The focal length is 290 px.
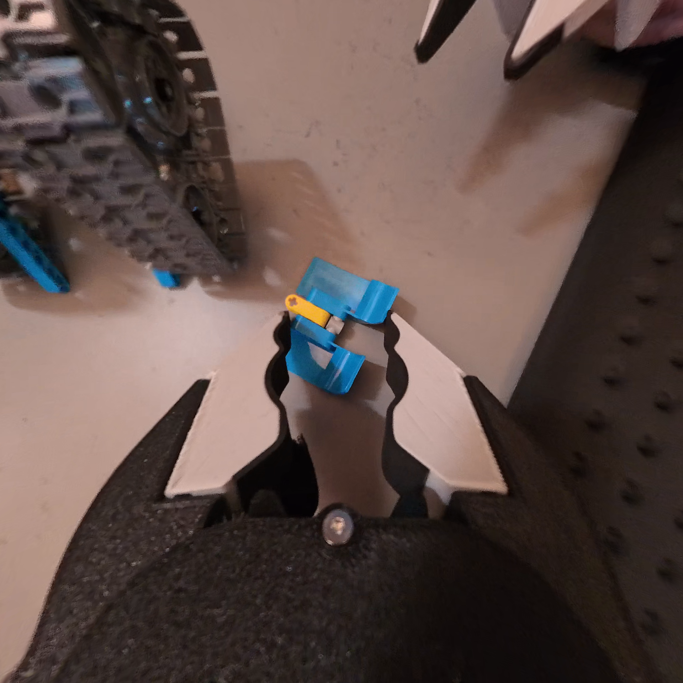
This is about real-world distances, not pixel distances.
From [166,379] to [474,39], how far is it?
0.279 m

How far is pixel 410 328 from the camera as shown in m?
0.118

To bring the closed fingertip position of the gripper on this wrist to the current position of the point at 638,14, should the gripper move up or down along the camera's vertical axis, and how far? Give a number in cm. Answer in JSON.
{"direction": "up", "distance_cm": 9.8}

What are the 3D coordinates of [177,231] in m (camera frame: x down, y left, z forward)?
(-0.042, 0.062, 0.109)

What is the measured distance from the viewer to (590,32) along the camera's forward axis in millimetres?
156

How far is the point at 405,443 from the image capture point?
0.071 m

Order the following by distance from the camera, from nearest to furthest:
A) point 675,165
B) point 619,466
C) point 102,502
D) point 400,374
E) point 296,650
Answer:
point 296,650, point 102,502, point 400,374, point 619,466, point 675,165

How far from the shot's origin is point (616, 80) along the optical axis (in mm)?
174

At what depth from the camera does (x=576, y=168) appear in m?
0.166

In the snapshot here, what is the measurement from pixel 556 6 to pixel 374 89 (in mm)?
126

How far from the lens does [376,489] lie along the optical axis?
0.145 metres

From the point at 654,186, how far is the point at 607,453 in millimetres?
134

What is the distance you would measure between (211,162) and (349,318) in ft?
0.345

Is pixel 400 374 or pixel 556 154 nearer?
pixel 400 374

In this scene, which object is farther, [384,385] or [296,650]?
[384,385]

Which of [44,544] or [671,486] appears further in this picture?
[44,544]

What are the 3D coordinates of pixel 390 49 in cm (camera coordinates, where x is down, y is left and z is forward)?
(-18.7, -3.1, 18.3)

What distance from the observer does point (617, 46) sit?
0.358 feet

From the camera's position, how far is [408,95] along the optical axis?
0.178 meters

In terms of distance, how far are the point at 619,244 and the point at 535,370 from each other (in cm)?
7.6

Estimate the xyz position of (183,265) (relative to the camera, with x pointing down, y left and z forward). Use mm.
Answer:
(-36, 74, 135)

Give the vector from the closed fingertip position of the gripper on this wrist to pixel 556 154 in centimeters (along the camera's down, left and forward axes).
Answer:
(-9.5, -12.6, 1.6)

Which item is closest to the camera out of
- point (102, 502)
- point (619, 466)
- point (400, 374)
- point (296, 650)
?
point (296, 650)

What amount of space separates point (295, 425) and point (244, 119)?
0.620 ft

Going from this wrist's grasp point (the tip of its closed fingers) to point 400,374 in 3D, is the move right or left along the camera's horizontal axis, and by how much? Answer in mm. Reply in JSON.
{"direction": "right", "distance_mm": 21}

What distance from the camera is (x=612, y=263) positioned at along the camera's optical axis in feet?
0.462

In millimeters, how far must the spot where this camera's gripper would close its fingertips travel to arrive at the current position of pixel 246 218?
83
